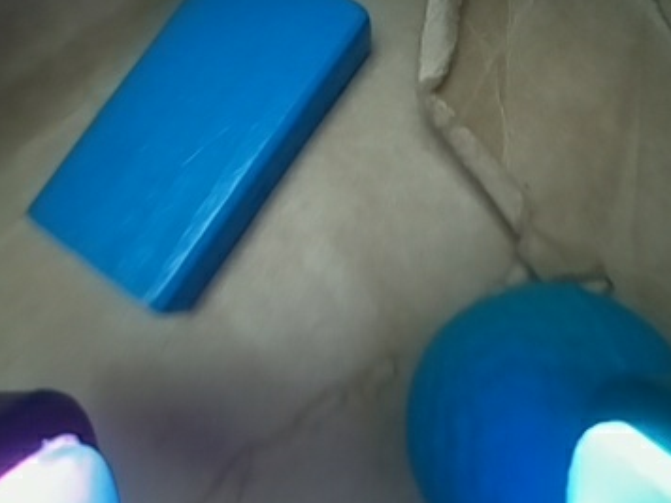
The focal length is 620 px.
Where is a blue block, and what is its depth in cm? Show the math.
Location: (180, 159)
Edge pixels: (132, 71), (280, 174)
Span in the image = √((280 − 132)² + (174 − 71)²) = 180 px
True span ≈ 3.1 cm
Distance = focal length × true span / span in the image = 620 × 3.1 / 180 = 10.7 cm
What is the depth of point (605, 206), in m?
0.115
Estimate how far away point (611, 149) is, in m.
0.116
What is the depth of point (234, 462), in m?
0.109
